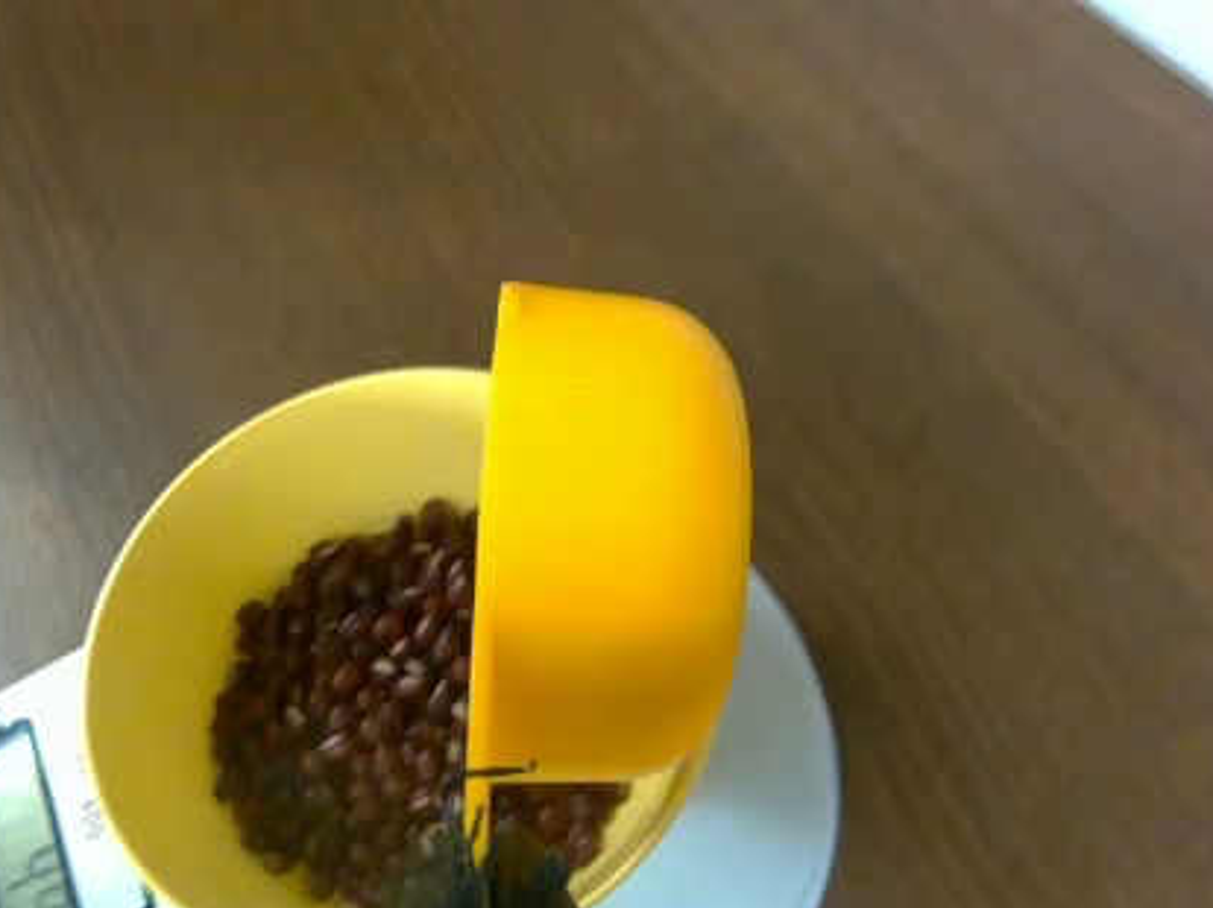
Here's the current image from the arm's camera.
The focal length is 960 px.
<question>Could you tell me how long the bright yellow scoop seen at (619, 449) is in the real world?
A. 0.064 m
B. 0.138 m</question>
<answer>A. 0.064 m</answer>
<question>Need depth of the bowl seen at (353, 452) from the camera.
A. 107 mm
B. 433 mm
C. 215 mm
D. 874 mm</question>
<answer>C. 215 mm</answer>
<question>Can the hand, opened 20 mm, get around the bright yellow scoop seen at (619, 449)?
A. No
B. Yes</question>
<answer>A. No</answer>
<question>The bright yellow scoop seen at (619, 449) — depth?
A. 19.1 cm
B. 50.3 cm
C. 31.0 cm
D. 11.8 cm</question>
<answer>D. 11.8 cm</answer>
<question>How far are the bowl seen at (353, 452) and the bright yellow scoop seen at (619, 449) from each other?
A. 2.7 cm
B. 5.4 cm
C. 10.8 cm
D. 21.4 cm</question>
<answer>C. 10.8 cm</answer>
